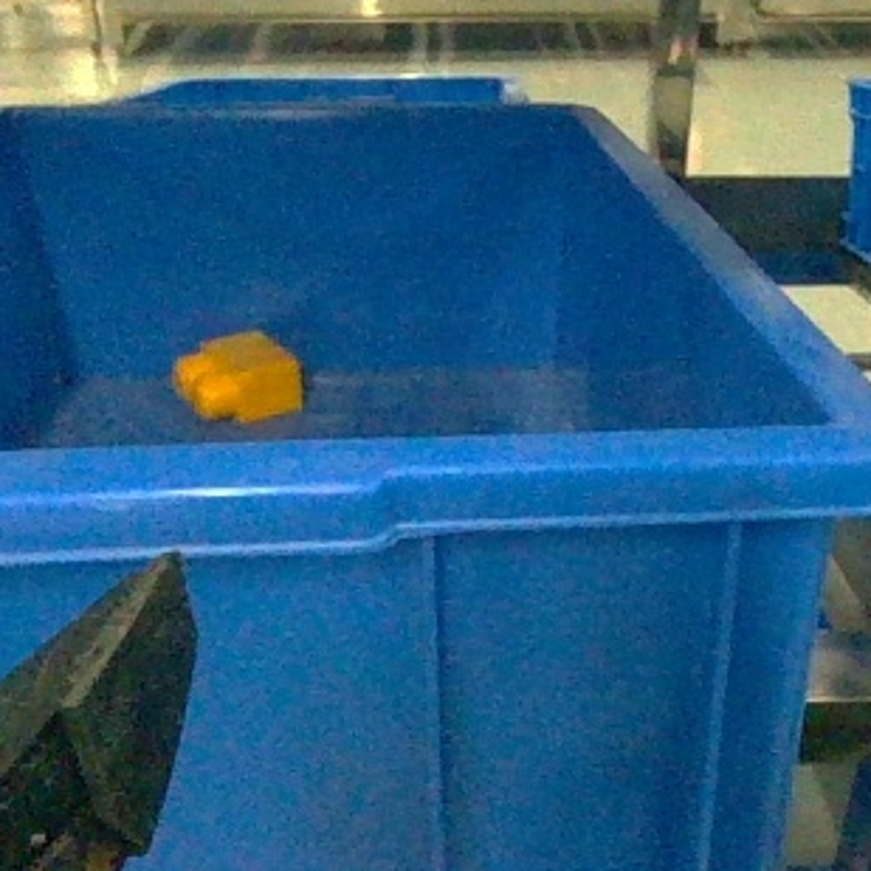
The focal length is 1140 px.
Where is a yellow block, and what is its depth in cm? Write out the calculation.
Location: (241, 376)
Opposite edges: (182, 394), (299, 365)
Size in the image = √((299 − 182)² + (394 − 365)²) = 121 px
Real size ≈ 6.8 cm
Depth = focal length × real size ÷ size in the image = 1140 × 6.8 ÷ 121 = 64.1 cm
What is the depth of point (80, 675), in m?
0.08
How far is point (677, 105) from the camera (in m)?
1.07
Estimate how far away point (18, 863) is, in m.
0.07
